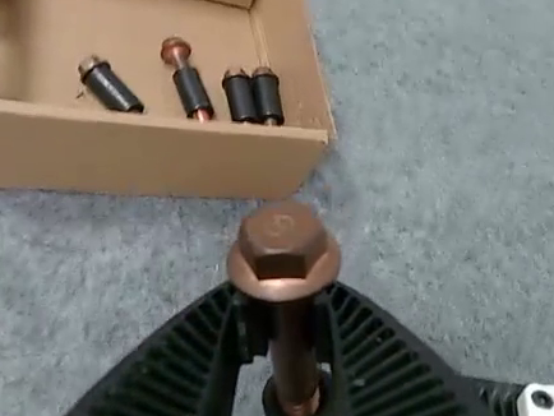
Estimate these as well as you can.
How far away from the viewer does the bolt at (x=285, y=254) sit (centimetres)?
I'd say 11.1 centimetres.
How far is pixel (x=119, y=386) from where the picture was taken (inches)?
Its depth is about 3.7 inches.
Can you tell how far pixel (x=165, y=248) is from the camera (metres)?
0.331 metres.
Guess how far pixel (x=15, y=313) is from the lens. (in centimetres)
I'd estimate 28.9 centimetres.
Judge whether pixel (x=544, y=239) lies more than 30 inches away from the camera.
nope
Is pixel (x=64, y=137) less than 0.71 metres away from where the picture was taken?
yep
